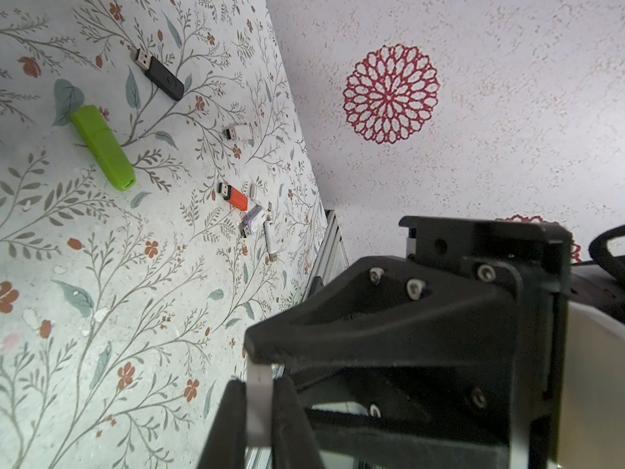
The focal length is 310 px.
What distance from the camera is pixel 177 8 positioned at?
308mm

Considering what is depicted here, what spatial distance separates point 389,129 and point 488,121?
0.174 m

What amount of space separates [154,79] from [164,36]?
0.191 feet

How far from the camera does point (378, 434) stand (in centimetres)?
10.4

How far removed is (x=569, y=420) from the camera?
0.113m

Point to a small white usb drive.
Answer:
(260,417)

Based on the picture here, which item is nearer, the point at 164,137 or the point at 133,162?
the point at 133,162

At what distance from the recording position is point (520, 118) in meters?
0.621

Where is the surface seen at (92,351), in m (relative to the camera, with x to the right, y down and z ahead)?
(-0.149, 0.074, 0.193)

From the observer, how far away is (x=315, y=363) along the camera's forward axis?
0.326ft

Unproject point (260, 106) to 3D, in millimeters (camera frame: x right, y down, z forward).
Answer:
(-83, -184, 463)

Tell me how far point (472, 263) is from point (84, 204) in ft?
0.753

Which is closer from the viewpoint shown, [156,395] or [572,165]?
[156,395]

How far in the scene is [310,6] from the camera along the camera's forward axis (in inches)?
22.71

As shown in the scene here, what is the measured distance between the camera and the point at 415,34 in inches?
22.70

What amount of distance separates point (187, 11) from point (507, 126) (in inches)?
23.13

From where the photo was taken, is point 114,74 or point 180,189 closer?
point 114,74

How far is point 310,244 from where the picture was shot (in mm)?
599
